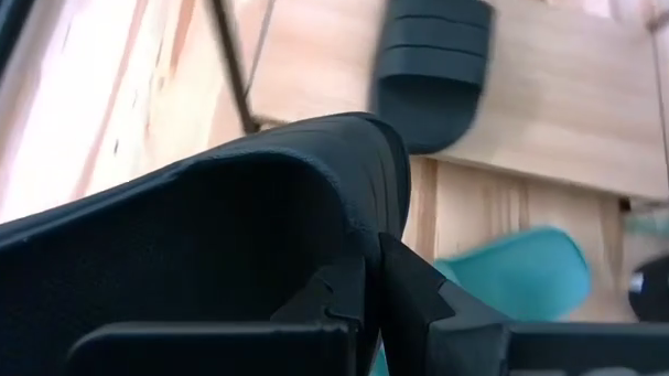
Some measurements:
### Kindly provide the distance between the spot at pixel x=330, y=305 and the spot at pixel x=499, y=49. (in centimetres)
37.3

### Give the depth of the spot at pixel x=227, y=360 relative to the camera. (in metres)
0.036

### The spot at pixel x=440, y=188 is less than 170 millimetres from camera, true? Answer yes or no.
no

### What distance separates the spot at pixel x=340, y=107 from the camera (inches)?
12.4

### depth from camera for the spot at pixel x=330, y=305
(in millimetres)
63

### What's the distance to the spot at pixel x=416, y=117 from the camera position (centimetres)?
29.4

